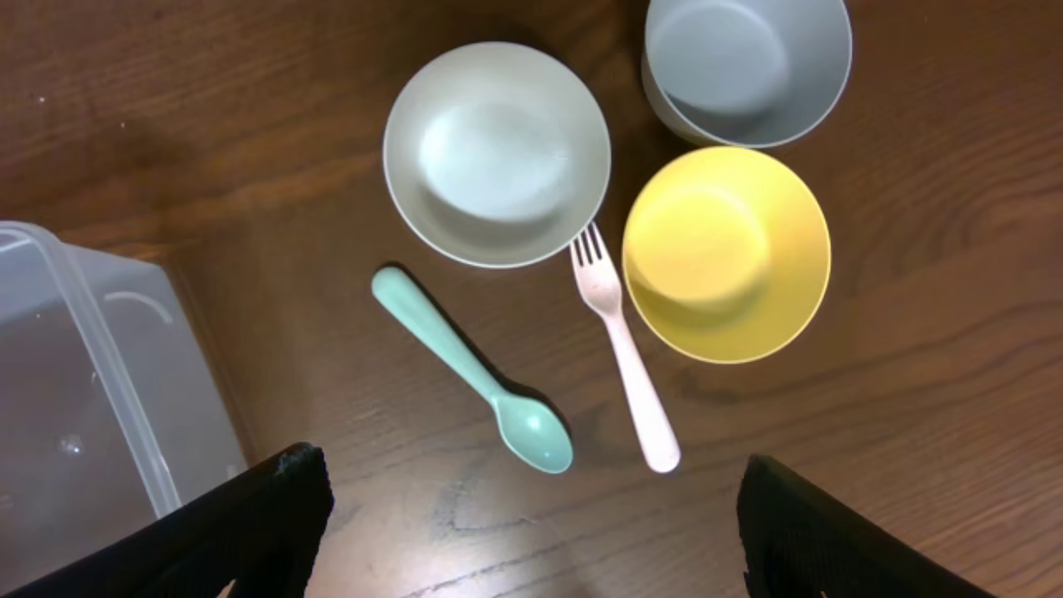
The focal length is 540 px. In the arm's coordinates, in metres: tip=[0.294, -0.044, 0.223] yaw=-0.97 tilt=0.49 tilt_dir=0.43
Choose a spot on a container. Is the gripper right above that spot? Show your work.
Container: at (97, 467)
Going straight down, the gripper lands at: (494, 373)
Error right in the image ≈ -0.229 m
Error up in the image ≈ -0.055 m
Image right, in the arm's axes = (cos(yaw), sin(yaw)) = (cos(-0.97), sin(-0.97)) = (0.565, -0.825)
Image up, in the arm's axes = (-sin(yaw), cos(yaw)) = (0.825, 0.565)
Move = error right × image right + error up × image up = -0.229 × (0.565, -0.825) + (-0.055) × (0.825, 0.565) = (-0.175, 0.158) m
New position = tip + move = (0.294, -0.044) + (-0.175, 0.158) = (0.119, 0.114) m
Length of the move = √((-0.175)² + 0.158²) = 0.236 m
Lined up (within 0.02 m)? 0.236 ≥ 0.02, so no
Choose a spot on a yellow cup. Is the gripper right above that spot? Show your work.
Yellow cup: at (724, 233)
Going straight down, the gripper lands at: (494, 373)
Error right in the image ≈ 0.143 m
Error up in the image ≈ 0.088 m
Image right, in the arm's axes = (cos(yaw), sin(yaw)) = (cos(-0.97), sin(-0.97)) = (0.565, -0.825)
Image up, in the arm's axes = (-sin(yaw), cos(yaw)) = (0.825, 0.565)
Move = error right × image right + error up × image up = 0.143 × (0.565, -0.825) + 0.088 × (0.825, 0.565) = (0.153, -0.068) m
New position = tip + move = (0.294, -0.044) + (0.153, -0.068) = (0.447, -0.112) m
Length of the move = √(0.153² + (-0.068)²) = 0.167 m
Lined up (within 0.02 m)? 0.167 ≥ 0.02, so no
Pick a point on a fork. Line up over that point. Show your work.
Fork: at (592, 263)
Going straight down, the gripper lands at: (494, 373)
Error right in the image ≈ 0.059 m
Error up in the image ≈ 0.068 m
Image right, in the arm's axes = (cos(yaw), sin(yaw)) = (cos(-0.97), sin(-0.97)) = (0.565, -0.825)
Image up, in the arm's axes = (-sin(yaw), cos(yaw)) = (0.825, 0.565)
Move = error right × image right + error up × image up = 0.059 × (0.565, -0.825) + 0.068 × (0.825, 0.565) = (0.089, -0.010) m
New position = tip + move = (0.294, -0.044) + (0.089, -0.010) = (0.383, -0.054) m
Length of the move = √(0.089² + (-0.010)²) = 0.090 m
Lined up before the move (within 0.02 m)? 0.090 ≥ 0.02, so no
